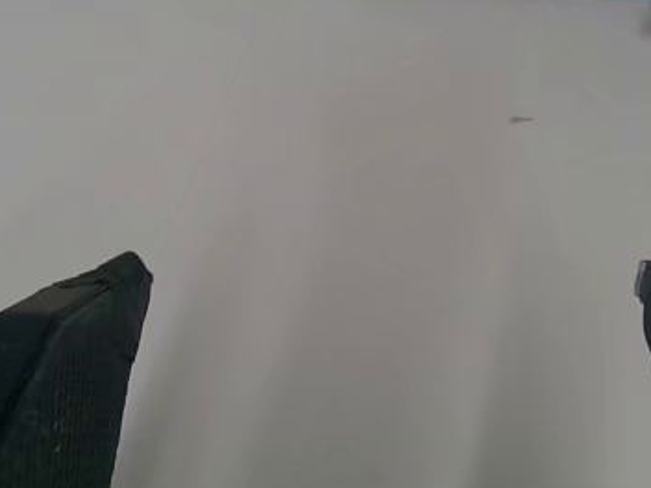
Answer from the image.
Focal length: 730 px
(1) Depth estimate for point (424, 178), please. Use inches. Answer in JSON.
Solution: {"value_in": 7.8}
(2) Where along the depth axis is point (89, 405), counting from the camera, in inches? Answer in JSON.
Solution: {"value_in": 3.2}
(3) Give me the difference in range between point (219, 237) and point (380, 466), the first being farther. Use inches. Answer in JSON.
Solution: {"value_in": 1.4}
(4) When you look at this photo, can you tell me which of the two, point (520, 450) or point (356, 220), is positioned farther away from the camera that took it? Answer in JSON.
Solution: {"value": "point (356, 220)"}
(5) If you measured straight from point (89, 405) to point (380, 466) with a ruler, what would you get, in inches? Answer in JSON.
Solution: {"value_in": 3.4}
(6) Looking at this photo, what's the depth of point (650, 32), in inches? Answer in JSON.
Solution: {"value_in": 8.8}
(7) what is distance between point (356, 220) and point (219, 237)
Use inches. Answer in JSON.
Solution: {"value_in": 1.4}
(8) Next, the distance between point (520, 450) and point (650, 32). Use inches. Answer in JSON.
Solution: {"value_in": 5.6}
